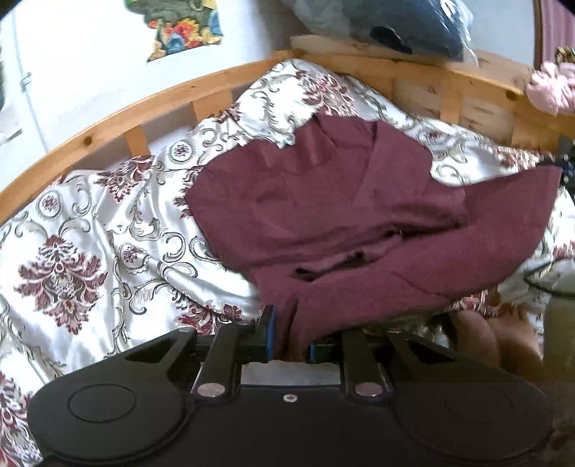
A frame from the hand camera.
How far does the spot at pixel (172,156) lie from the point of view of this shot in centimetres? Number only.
54
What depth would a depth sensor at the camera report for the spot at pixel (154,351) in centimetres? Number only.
8
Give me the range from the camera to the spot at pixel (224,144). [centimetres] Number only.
55
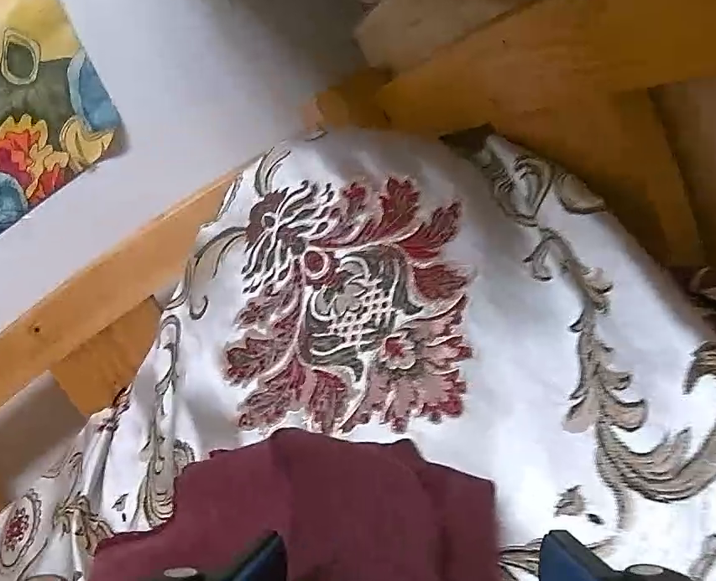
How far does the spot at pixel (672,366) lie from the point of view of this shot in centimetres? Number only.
19
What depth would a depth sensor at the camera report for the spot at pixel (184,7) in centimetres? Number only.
57
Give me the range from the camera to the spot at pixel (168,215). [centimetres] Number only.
53
